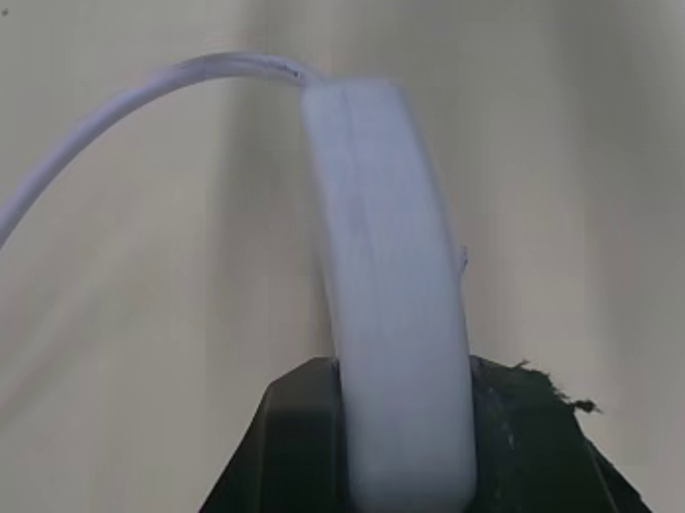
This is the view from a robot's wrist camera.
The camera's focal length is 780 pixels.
(1) How far is the switch seen at column 389, row 308 to the spot at pixel column 285, row 498, in centimeters? Roughly is fine. Write numbers in words.
Solution: two centimetres
(2) From the camera, how far is the switch seen at column 389, row 308, in centimeters? Roughly is fine. Write numbers in words.
Solution: eight centimetres
(3) So how far away from us is the spot at pixel column 640, row 310 in this picture, in centimeters? Roughly is fine. Write numbers in words.
Solution: fifteen centimetres
(4) For this image, is the spot at pixel column 180, row 391 less than 8.7 centimetres away from the camera? Write 1 for yes and 0 for no.
Solution: 0
